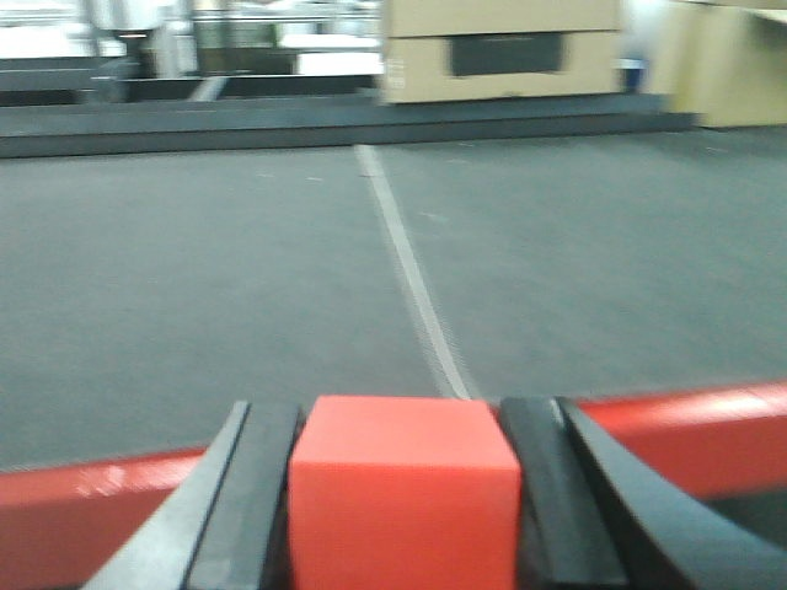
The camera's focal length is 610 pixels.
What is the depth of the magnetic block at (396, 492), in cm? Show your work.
True span: about 3.3 cm
Opposite edges: (289, 492), (520, 492)
Apparent span = 520 - 289 = 231 px
Depth = focal length * true span / apparent span = 610 * 3.3 / 231 = 8.7 cm
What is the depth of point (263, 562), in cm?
7.5
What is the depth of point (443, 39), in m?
1.341
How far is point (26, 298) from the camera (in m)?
0.716
